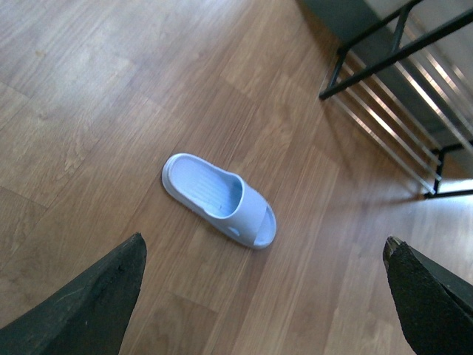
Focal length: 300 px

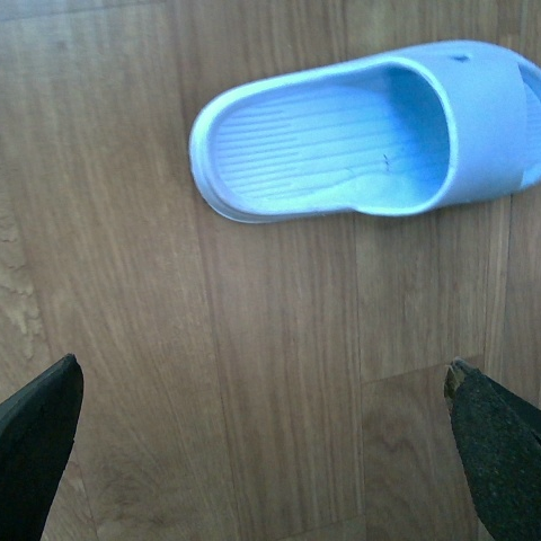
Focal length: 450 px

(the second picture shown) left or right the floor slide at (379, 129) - right
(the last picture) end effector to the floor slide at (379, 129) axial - 21.0 centimeters
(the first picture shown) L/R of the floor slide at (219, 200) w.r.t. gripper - left
